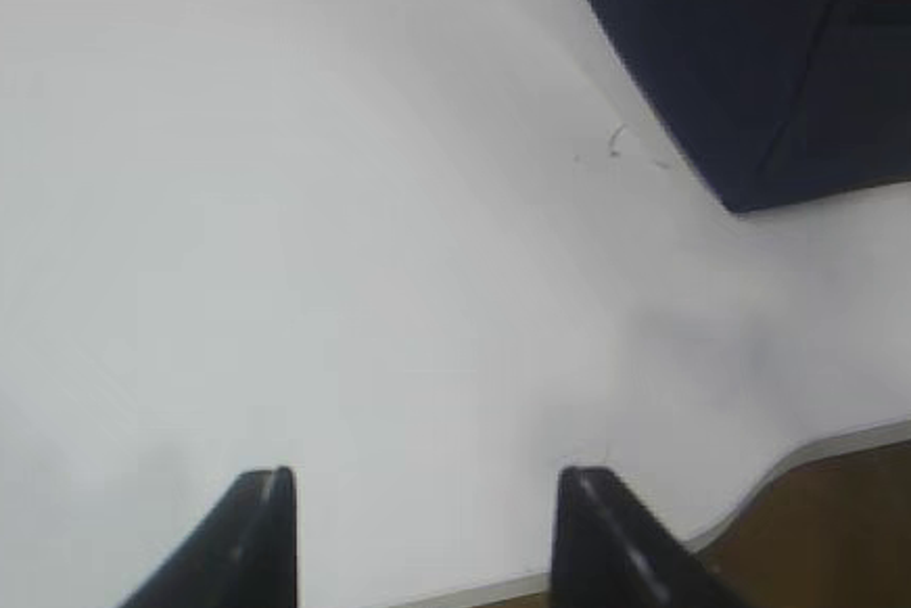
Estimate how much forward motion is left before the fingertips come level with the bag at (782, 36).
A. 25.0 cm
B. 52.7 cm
A
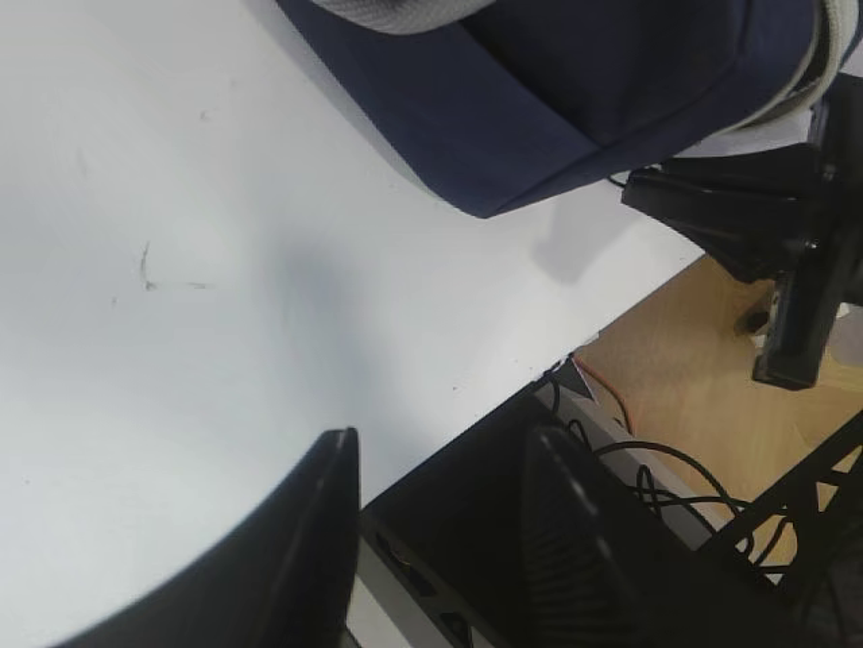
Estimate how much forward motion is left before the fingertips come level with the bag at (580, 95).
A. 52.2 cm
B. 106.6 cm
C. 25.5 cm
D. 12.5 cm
D
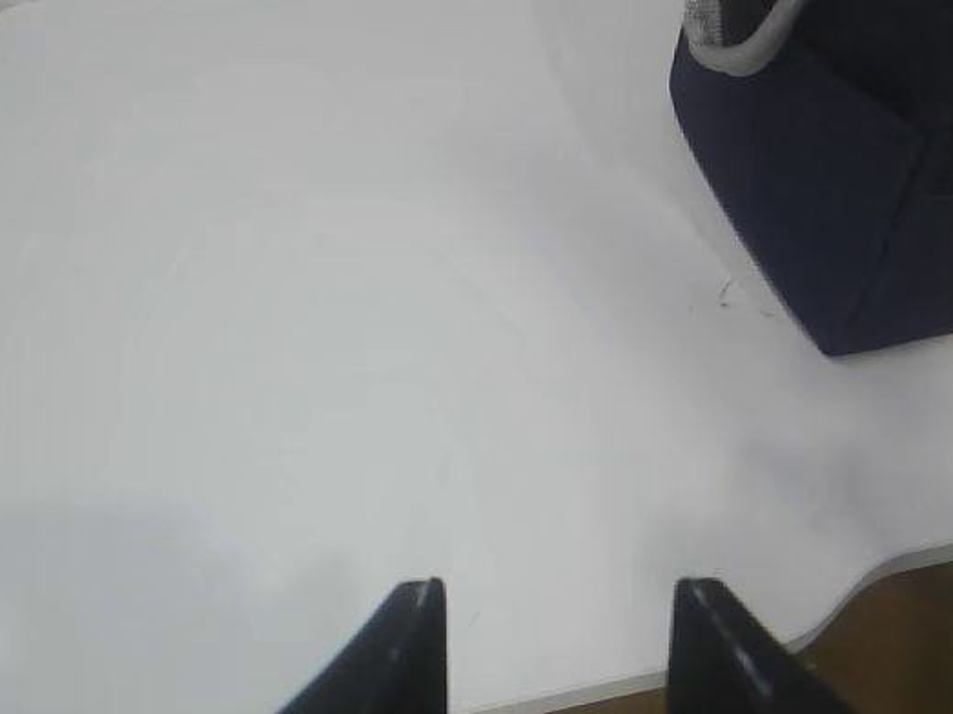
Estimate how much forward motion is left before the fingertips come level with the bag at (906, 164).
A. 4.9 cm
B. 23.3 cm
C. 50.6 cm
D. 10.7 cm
B
